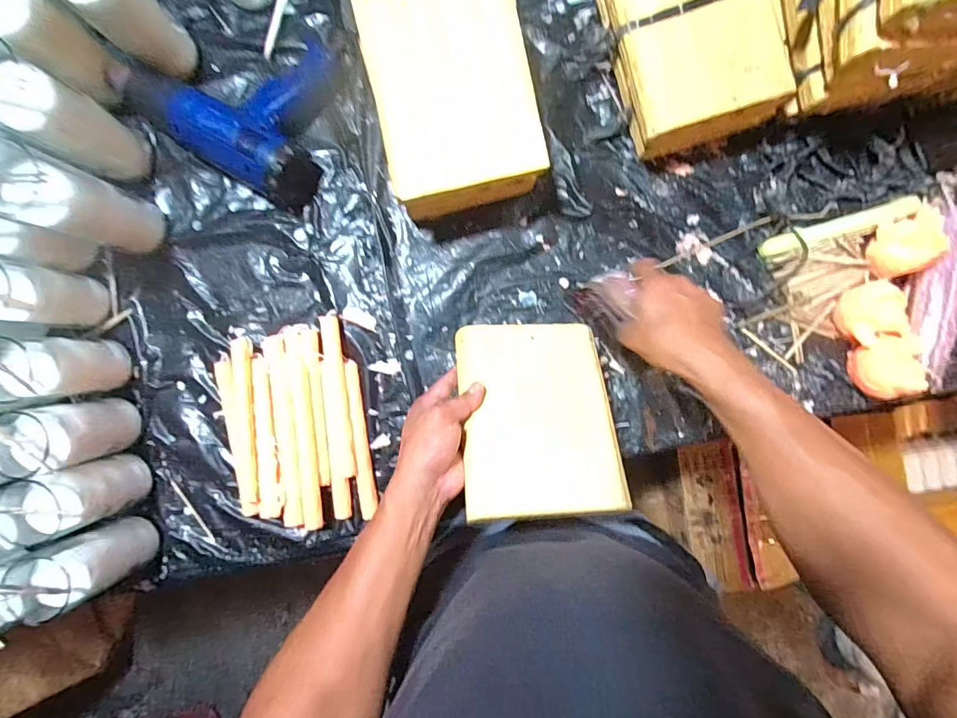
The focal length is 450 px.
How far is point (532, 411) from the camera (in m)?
0.468
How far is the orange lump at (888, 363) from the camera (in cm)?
54.7
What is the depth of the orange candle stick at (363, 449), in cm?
56.5
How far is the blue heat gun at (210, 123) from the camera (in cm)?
54.1
